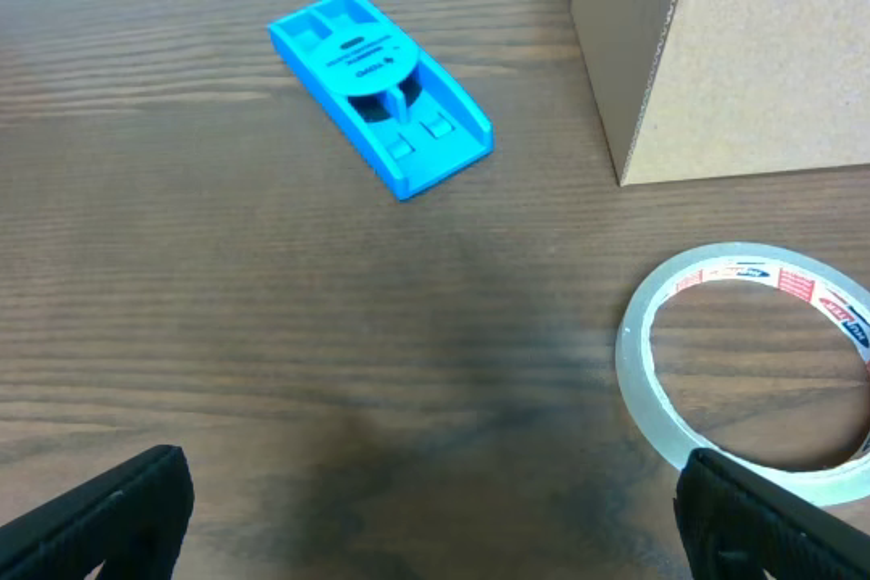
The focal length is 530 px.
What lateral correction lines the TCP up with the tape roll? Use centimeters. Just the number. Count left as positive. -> -12.5
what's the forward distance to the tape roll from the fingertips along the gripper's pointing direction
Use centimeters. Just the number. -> 10.7
